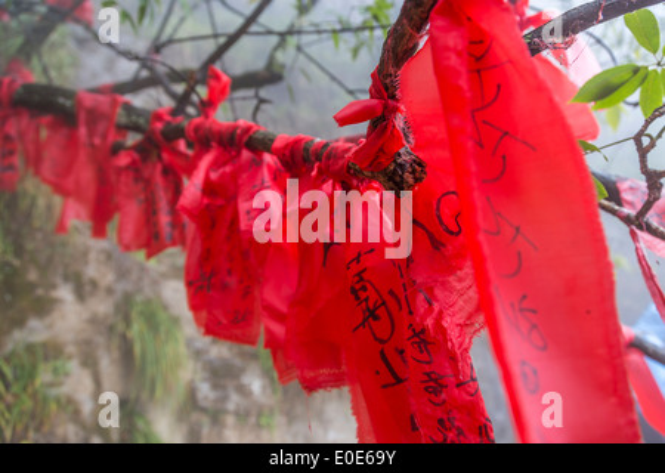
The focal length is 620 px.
What's nearer the camera in this picture, the spot at x=316, y=337 or the hanging red fabric at x=219, y=225?
(A) the hanging red fabric at x=219, y=225 (B) the spot at x=316, y=337
B
Where along the depth axis is the tied knot on branch at x=377, y=127, counting from the camera?
(A) 21.9cm (B) 48.0cm
B
what is distance of the red ribbon at x=93, y=163 to the camera
(A) 92.7cm (B) 57.8cm (C) 36.0cm (D) 148.7cm
A
From where this photo was taken, how far away is the twig at x=271, y=31?
(A) 202.5cm (B) 92.7cm (C) 42.5cm (D) 19.5cm
B
